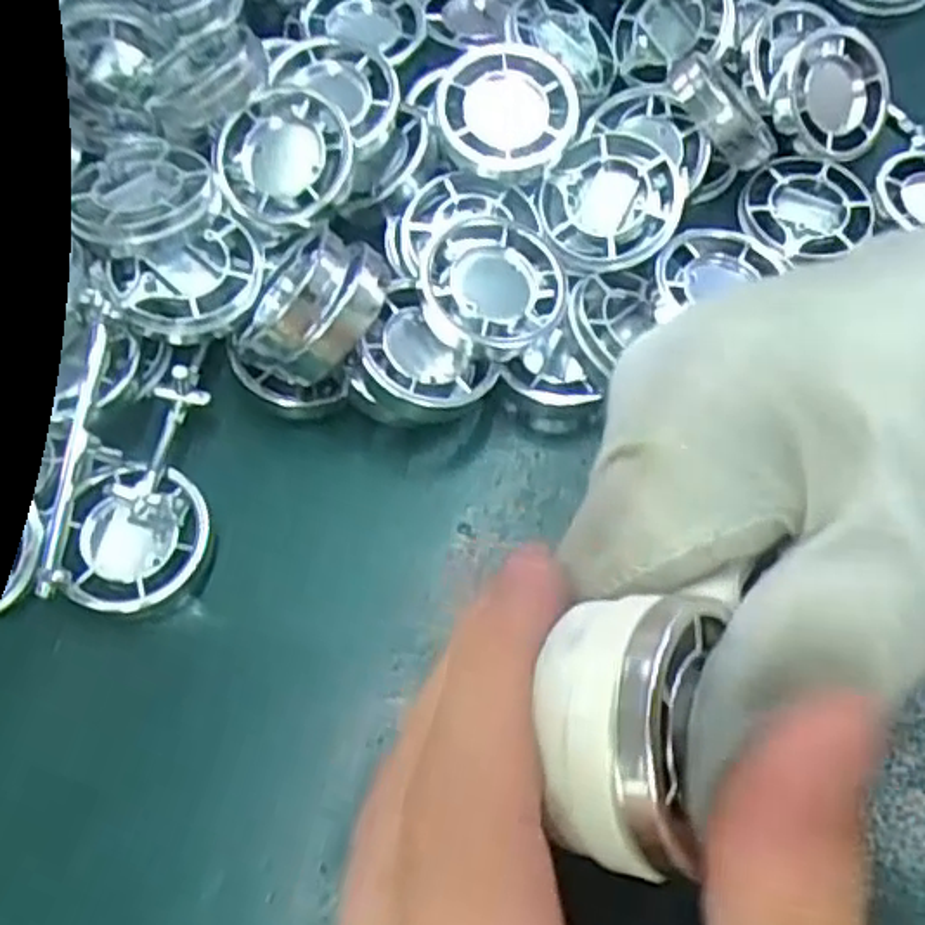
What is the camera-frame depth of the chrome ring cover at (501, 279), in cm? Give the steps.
Edge pixels: (417, 284), (566, 284)
True size across the view ≈ 3.9 cm
Size in pixels = 566 - 417 = 149 px
Focal length ≈ 980 px
Distance from the camera = focal length · true size / size in pixels = 980 · 3.9 / 149 = 25.7 cm
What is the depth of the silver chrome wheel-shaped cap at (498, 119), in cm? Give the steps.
Edge pixels: (434, 110), (580, 110)
True size across the view ≈ 4.0 cm
Size in pixels = 580 - 434 = 146 px
Distance from the camera = focal length · true size / size in pixels = 980 · 4.0 / 146 = 26.8 cm
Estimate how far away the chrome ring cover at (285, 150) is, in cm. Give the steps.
Edge pixels: (279, 87), (279, 231)
True size across the view ≈ 4.0 cm
Size in pixels = 231 - 87 = 144 px
Distance from the camera = focal length · true size / size in pixels = 980 · 4.0 / 144 = 27.2 cm
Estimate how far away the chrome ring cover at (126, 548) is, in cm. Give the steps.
Edge pixels: (133, 463), (133, 615)
True size across the view ≈ 3.7 cm
Size in pixels = 615 - 463 = 152 px
Distance from the camera = focal length · true size / size in pixels = 980 · 3.7 / 152 = 23.9 cm
